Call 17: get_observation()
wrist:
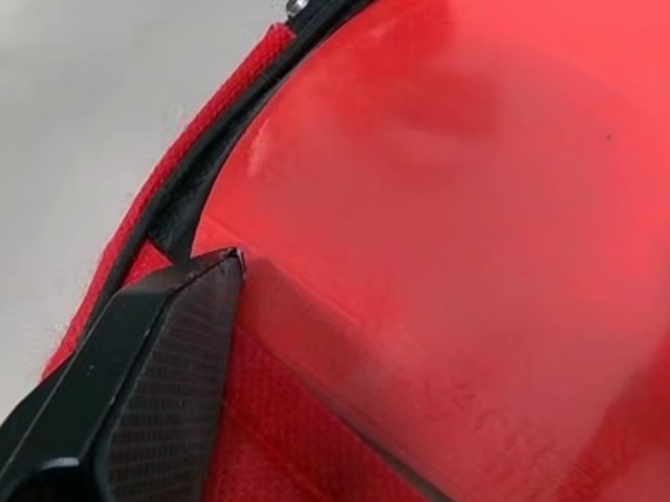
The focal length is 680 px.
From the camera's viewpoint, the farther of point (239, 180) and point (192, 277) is point (239, 180).
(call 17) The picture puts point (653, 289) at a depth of 9.9 cm.
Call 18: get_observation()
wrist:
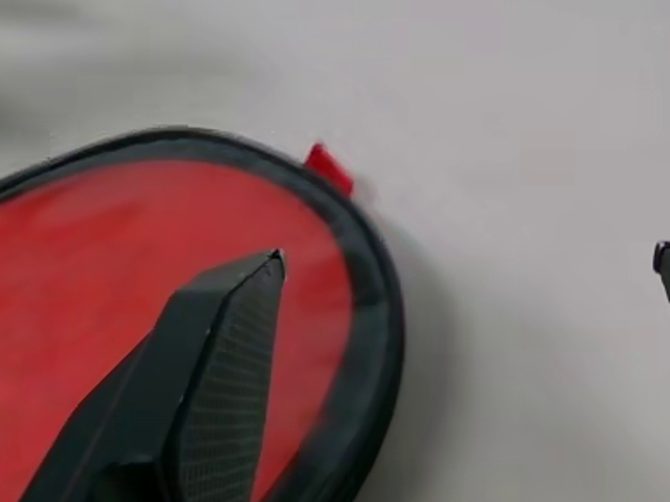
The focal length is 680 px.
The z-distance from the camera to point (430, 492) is 18.4 cm.
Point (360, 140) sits 28.2 cm from the camera.
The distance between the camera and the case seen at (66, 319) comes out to 22.8 cm.
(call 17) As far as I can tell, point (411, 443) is 9.3 cm from the camera.
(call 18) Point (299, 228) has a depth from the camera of 23.0 cm.
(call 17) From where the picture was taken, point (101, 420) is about 6.4 cm away.
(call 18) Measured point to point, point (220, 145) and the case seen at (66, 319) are 8.2 cm apart.
